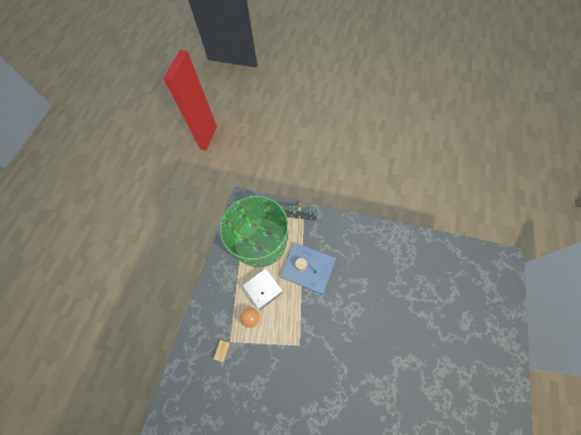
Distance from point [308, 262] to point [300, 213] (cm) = 19.3 centimeters
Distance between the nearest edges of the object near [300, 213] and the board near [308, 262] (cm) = 11.0 centimeters
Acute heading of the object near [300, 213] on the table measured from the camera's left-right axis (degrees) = 8 deg
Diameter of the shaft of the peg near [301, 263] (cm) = 4.2 centimeters
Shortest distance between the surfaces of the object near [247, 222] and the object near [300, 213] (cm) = 2.8 centimeters
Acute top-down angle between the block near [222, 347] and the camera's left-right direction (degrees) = 73 deg
